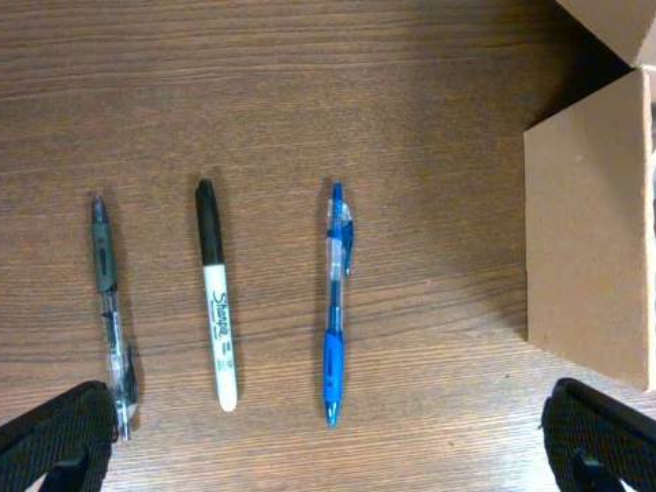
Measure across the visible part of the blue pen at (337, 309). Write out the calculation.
Real size ≈ 14.5 cm
Edge pixels: (334, 427), (341, 185)
Size in pixels = √((341 - 334)² + (427 - 185)²) = 242 px
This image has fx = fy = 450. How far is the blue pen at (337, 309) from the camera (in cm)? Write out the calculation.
Distance from the camera = focal length × real size / size in pixels = 450 × 14.5 / 242 = 27.0 cm
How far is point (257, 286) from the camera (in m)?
0.269
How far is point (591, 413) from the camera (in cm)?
7.9
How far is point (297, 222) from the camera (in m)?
0.271
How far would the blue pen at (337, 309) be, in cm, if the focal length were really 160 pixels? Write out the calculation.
Distance from the camera = focal length × real size / size in pixels = 160 × 14.5 / 242 = 9.6 cm
